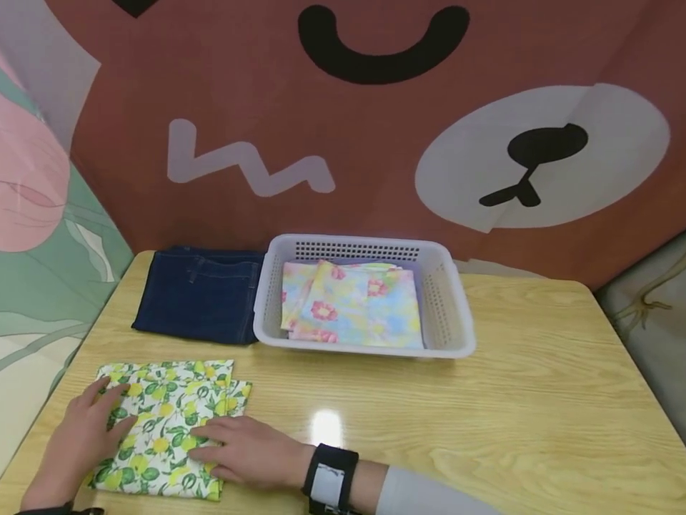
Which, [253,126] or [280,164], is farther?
[280,164]

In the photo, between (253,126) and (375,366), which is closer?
(253,126)

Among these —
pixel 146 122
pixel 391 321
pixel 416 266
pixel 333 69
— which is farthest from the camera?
pixel 416 266

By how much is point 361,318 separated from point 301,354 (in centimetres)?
13.2

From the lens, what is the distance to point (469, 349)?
54.8cm

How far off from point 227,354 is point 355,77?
1.702 feet

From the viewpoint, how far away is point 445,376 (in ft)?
2.007

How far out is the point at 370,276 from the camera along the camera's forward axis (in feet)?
2.203

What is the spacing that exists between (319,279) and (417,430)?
1.034ft

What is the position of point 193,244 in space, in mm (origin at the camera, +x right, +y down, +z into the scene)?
(-343, -32, 736)

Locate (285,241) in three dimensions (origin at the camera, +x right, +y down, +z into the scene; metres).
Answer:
(-0.116, -0.036, 0.663)

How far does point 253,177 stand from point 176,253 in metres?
0.306

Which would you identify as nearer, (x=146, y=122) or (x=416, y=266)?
(x=146, y=122)

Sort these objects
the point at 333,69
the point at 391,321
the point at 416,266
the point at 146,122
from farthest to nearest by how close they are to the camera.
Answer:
the point at 416,266 > the point at 391,321 > the point at 146,122 > the point at 333,69

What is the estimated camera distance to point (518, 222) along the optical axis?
637mm

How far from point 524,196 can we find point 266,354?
0.531 metres

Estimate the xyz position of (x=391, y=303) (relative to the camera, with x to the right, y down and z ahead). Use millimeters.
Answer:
(86, 93, 629)

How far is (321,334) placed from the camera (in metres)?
0.550

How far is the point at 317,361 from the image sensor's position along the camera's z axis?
0.606 m

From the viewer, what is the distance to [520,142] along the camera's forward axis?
0.512m

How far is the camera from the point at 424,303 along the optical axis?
69.0cm

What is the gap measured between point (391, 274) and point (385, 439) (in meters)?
0.304

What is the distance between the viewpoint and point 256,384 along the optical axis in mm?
558
